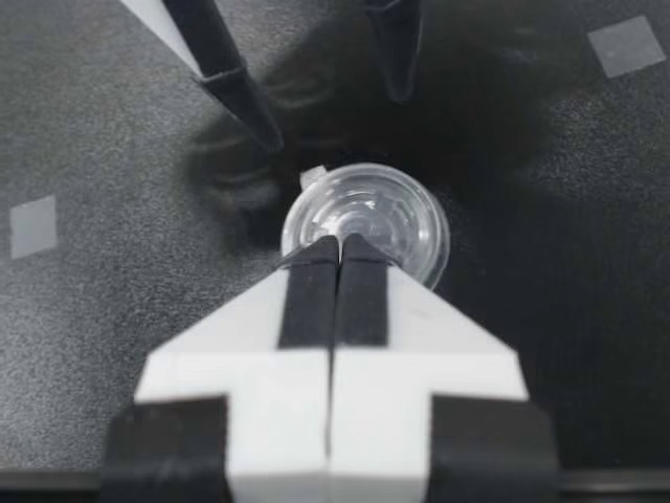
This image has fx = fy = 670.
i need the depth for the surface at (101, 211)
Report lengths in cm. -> 24.6
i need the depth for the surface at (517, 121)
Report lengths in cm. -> 21.9
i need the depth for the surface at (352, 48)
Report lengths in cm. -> 24.4
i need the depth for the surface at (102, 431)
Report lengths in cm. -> 21.7
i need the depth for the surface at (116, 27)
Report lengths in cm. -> 27.5
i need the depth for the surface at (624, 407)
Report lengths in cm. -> 18.2
